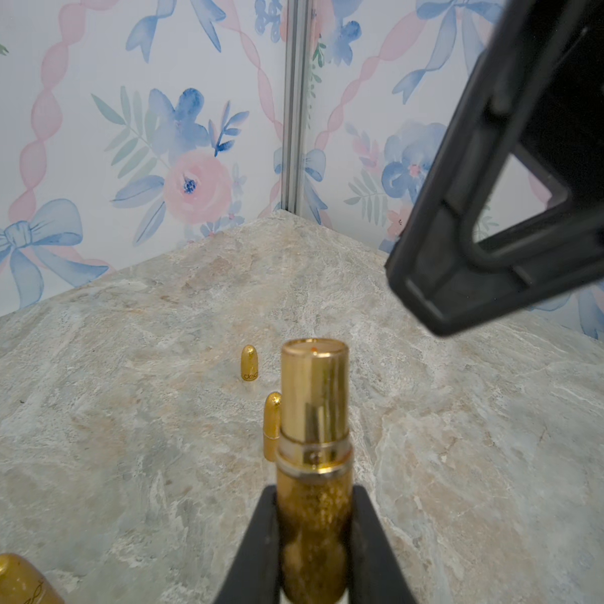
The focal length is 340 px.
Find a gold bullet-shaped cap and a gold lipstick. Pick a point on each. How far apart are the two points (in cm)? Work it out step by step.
Gold bullet-shaped cap: at (11, 582), depth ≈ 17.6 cm
Gold lipstick: at (313, 451), depth ≈ 7.1 cm
Gap in the image plane ≈ 19.0 cm
Depth gap = 17.6 − 7.1 = 10.5 cm
Total distance = √(gap in the image plane² + depth gap²) = √(19.0² + 10.5²) = 21.7 cm
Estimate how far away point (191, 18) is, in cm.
48.4
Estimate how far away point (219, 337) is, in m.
0.42
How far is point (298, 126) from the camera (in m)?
0.69
